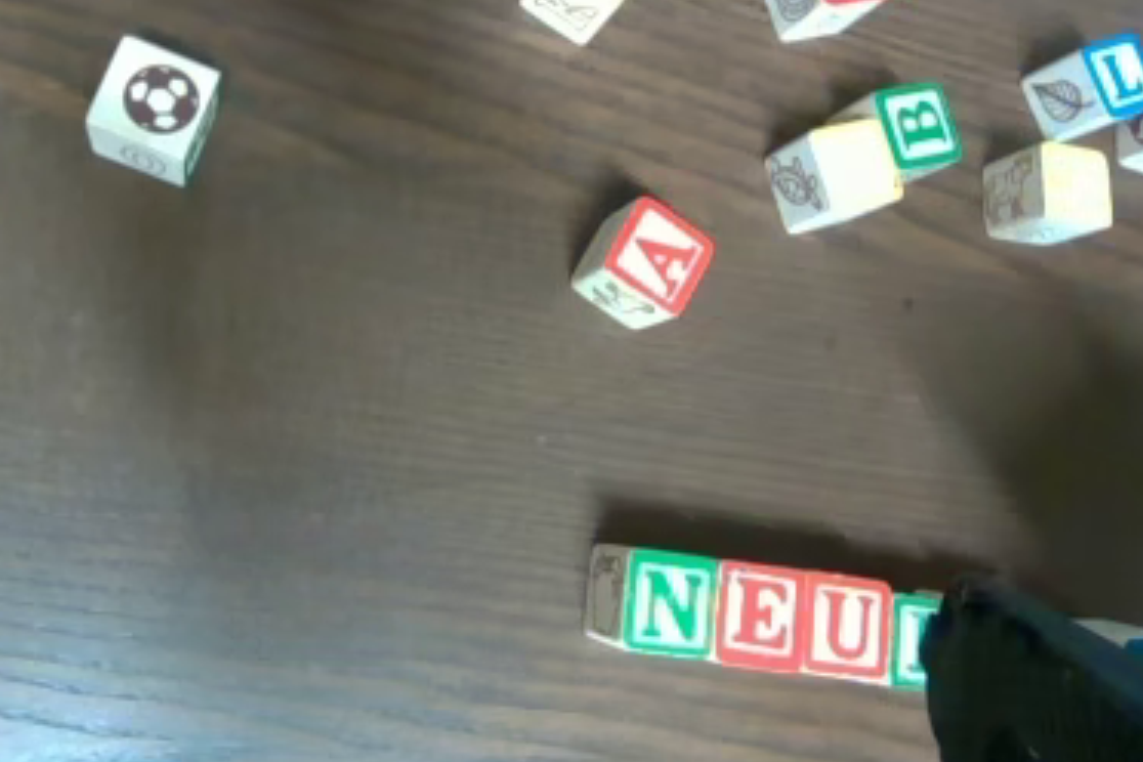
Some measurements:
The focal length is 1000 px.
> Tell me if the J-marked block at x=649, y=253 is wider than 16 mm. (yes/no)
yes
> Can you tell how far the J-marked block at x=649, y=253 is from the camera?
approx. 317 mm
